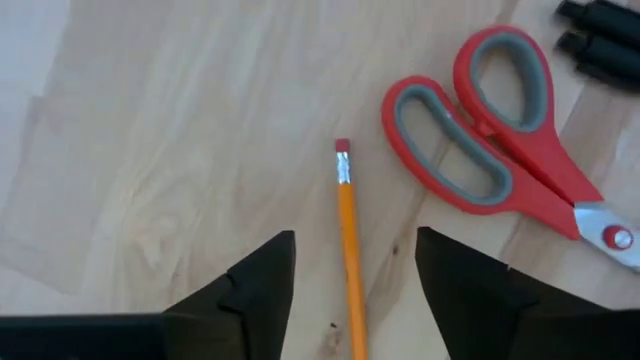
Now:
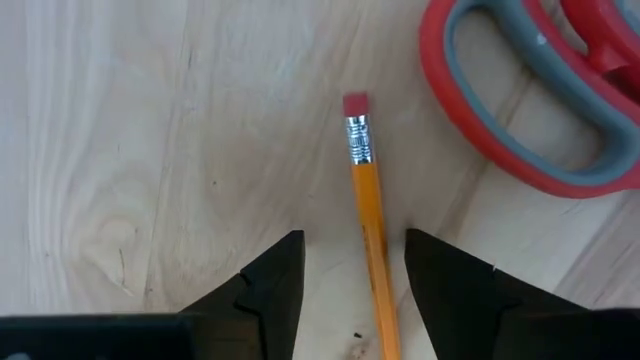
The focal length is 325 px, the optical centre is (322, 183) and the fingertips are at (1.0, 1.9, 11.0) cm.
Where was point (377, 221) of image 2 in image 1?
[352, 224]
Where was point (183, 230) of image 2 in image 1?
[213, 228]
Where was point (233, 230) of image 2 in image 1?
[251, 230]
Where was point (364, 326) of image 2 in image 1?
[338, 317]
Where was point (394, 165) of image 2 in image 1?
[365, 187]
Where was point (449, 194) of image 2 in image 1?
[402, 210]
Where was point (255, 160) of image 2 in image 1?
[274, 179]
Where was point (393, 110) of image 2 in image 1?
[366, 152]
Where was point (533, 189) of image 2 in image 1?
[454, 208]
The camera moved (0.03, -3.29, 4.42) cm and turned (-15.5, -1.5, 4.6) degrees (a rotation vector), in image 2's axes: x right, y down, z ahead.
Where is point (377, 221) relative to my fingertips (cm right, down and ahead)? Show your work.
In image 1: (352, 224)
Lens distortion: small
Corrected for the turn = (352, 224) rotated by (15.5, 1.5, -4.6) degrees = (360, 133)
Parallax in y = 133 - 221 = -88 px
Pixels from centre = 133 - 183 = -50 px
Depth = (focal length * move down - pixels from centre * move ahead) / parallax = (325 * (-3.29) - (-50) * 4.42) / (-88) = (-1069.25 - (-221)) / (-88) = -848.25 / (-88) = 9.6 cm
Right of the camera = (x - centre x) * depth / focal length = (377 - 322) * 9.6 / 325 = 1.6 cm
Down from the camera = (y - centre y) * depth / focal length = (221 - 183) * 9.6 / 325 = 1.1 cm
From the fingertips = (right, down, depth) - fingertips = (1.6, 1.1, 9.6) - (1.0, 1.9, 11.0) = (0.6, -0.8, -1.4) cm
Between the fingers? maybe
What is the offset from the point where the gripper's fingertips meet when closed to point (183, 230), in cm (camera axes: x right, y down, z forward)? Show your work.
In image 1: (213, 228)
Lens distortion: small
Corrected for the turn = (213, 228) rotated by (15.5, 1.5, -4.6) degrees = (223, 148)
Parallax in y = 148 - 230 = -82 px
Pixels from centre = 148 - 183 = -35 px
Depth = (focal length * move down - pixels from centre * move ahead) / parallax = (325 * (-3.29) - (-35) * 4.42) / (-82) = (-1069.25 - (-154.7)) / (-82) = -914.55 / (-82) = 11.2 cm
Right of the camera = (x - centre x) * depth / focal length = (183 - 322) * 11.2 / 325 = -4.8 cm
Down from the camera = (y - centre y) * depth / focal length = (230 - 183) * 11.2 / 325 = 1.6 cm
From the fingertips = (right, down, depth) - fingertips = (-4.8, 1.6, 11.2) - (1.0, 1.9, 11.0) = (-5.8, -0.3, 0.2) cm
Between the fingers? no
